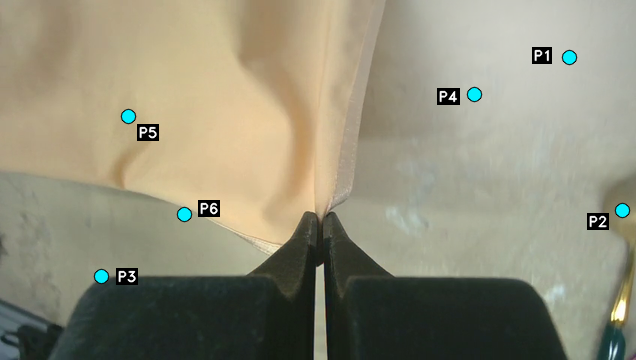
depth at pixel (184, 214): 35.5 cm
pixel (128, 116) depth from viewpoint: 27.6 cm
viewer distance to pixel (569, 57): 20.2 cm
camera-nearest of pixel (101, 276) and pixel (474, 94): Pixel (474, 94)
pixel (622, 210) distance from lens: 19.9 cm
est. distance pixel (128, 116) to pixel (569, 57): 33.1 cm
